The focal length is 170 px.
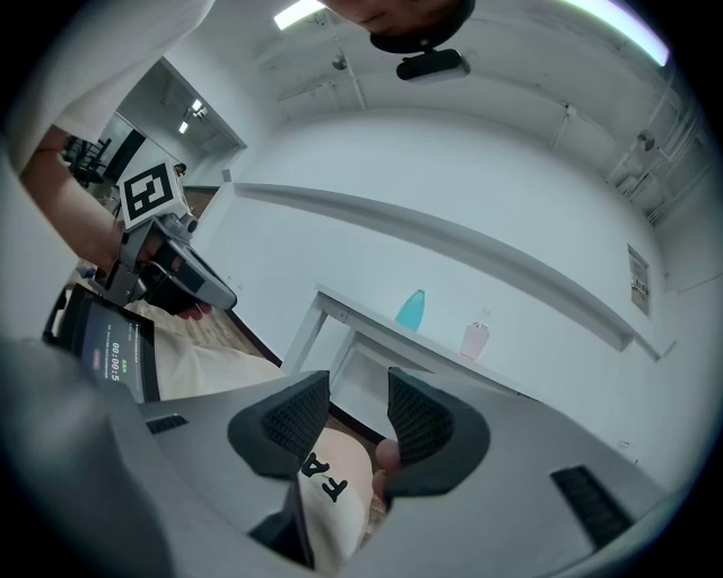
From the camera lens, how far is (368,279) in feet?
3.894

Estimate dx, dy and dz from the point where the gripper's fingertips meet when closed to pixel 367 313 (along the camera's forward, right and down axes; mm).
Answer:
(359, 30, 19)

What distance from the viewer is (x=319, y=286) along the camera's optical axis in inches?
20.93

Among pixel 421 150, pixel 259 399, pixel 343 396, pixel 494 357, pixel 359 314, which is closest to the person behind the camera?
pixel 259 399

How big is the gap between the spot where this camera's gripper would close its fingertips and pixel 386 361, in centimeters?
44.3

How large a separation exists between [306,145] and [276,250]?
142.7cm

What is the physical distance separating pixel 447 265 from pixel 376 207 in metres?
0.681

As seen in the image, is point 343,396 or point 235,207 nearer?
point 343,396

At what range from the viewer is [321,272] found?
1313mm

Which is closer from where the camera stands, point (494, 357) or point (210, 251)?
point (494, 357)

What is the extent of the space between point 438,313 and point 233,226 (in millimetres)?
2595

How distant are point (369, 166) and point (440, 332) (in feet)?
4.609

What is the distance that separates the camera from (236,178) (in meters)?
2.122

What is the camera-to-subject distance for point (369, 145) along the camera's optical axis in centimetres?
136.3

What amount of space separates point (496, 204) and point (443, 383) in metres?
1.339

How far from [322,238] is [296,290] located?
0.487 metres

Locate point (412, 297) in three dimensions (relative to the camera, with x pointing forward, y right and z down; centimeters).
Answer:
(55.8, 18.0, 3.4)

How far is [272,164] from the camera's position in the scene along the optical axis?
1832 millimetres

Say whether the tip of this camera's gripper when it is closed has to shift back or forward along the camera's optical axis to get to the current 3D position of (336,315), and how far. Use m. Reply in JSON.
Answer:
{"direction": "forward", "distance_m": 0.414}

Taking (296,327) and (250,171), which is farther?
(250,171)

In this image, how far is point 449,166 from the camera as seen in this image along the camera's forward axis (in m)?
1.067

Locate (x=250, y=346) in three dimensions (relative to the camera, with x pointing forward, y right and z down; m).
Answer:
(1.287, -0.945, 0.508)

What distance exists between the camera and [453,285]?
1009mm

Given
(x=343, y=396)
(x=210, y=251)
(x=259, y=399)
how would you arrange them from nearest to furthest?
(x=259, y=399) < (x=343, y=396) < (x=210, y=251)

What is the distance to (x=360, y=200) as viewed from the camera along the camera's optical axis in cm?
124.7

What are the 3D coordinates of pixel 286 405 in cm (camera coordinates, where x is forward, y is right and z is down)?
(6.4, -3.3, 5.3)

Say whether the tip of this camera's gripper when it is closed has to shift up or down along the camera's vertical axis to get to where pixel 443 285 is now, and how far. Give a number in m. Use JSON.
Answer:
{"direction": "up", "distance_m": 0.068}
